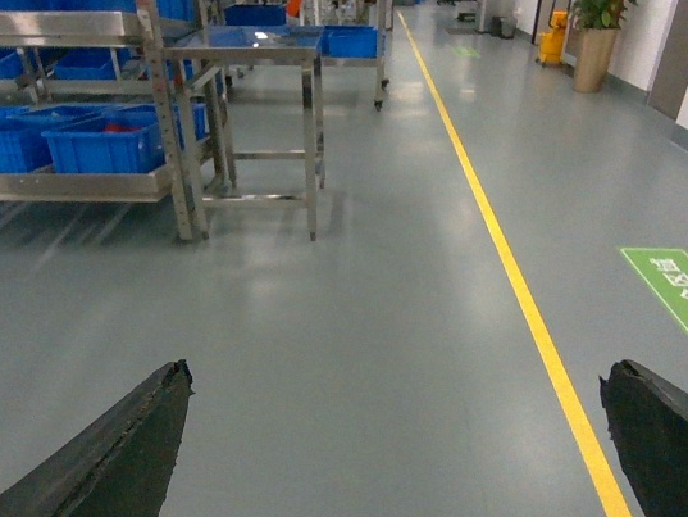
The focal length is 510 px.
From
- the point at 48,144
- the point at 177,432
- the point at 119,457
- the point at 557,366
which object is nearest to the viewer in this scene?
the point at 119,457

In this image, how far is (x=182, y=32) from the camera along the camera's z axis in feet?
6.765

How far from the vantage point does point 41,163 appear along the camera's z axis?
2.012 m

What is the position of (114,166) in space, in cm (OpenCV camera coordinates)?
(-84.5, -34.0, 189.3)

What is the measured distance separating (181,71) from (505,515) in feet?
5.653

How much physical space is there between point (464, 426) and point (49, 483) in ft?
4.540

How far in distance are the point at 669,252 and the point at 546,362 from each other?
1021 millimetres

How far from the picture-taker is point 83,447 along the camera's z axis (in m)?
0.074

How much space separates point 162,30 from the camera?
6.075ft

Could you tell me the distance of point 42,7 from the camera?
6.568 feet

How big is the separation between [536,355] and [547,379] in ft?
0.336

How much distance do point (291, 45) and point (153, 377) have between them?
6.372 feet

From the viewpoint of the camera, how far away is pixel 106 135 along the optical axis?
6.038 ft

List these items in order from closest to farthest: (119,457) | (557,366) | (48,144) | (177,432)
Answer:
(119,457), (177,432), (557,366), (48,144)

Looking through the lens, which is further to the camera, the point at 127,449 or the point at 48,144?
the point at 48,144

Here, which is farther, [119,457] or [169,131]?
[169,131]

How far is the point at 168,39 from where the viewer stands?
2021 millimetres

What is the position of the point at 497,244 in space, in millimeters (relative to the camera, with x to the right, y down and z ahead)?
(653, -59, 2186)

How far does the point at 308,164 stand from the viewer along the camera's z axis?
2.037 metres

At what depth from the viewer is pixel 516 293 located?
186.5 centimetres

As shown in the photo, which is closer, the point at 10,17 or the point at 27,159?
the point at 10,17

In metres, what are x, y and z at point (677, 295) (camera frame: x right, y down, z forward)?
(1.217, 0.136, 1.867)

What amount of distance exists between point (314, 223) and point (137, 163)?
2.380ft
